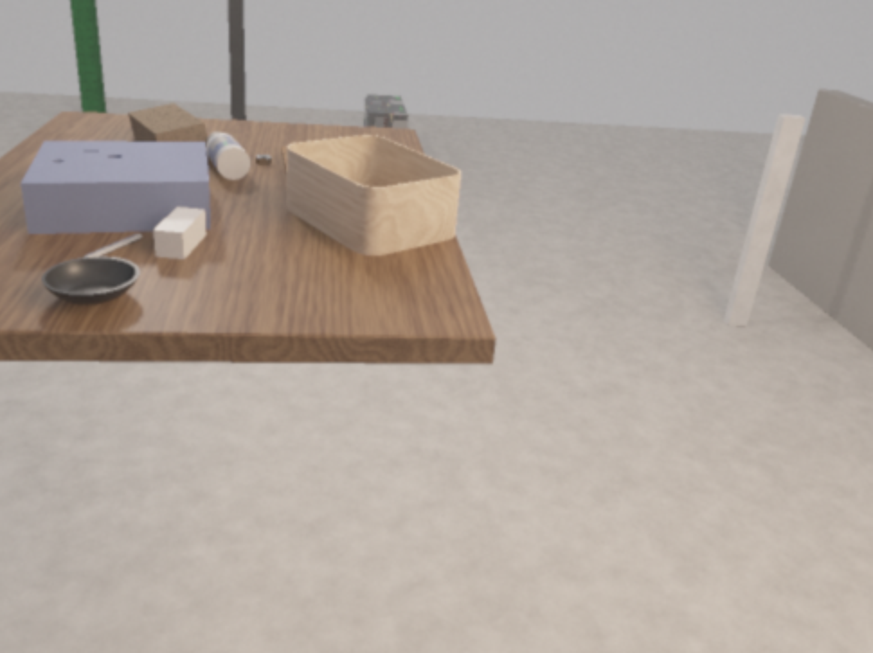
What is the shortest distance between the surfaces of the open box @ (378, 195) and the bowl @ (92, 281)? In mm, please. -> 226
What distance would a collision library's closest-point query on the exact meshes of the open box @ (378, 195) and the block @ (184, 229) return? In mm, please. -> 119
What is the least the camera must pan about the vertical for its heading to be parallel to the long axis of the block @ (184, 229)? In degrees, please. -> 0
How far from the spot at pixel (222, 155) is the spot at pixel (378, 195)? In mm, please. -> 307
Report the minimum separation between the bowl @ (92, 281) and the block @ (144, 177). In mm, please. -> 117
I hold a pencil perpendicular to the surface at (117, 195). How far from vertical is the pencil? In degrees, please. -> 90
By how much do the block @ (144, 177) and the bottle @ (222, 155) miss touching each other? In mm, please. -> 21
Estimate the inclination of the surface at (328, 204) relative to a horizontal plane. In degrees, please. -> 90
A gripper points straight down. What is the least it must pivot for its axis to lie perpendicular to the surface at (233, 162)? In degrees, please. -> 90
